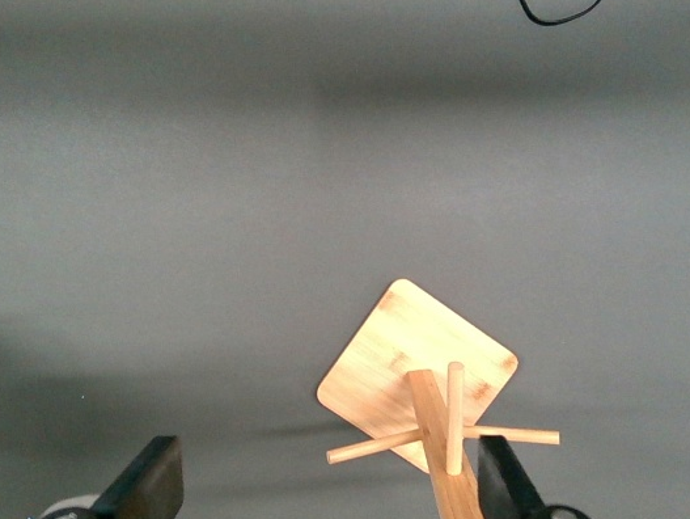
Question: Determine whether point (263, 224) is positioned at a distance of less than 12 inches from the camera.
Answer: No

Question: Point (634, 268) is how far from point (593, 105)? Round it. Reply in plain English.
Answer: The distance from point (593, 105) to point (634, 268) is 7 inches.

Question: How much distance lies between point (511, 275) and point (151, 26), point to point? Round it. Reply in plain English.
Answer: distance from point (511, 275) to point (151, 26) is roughly 18 inches

Question: quick q: point (593, 105) under 14 inches from the cam?
Answer: No

Question: Point (431, 98) — depth? Round it. Reply in plain English.
Answer: From the lens, point (431, 98) is about 21 inches away.

Question: How far is point (151, 26) from where the picture was taken? Round it. Reply in plain English.
Answer: In camera coordinates, point (151, 26) has a depth of 21 inches.

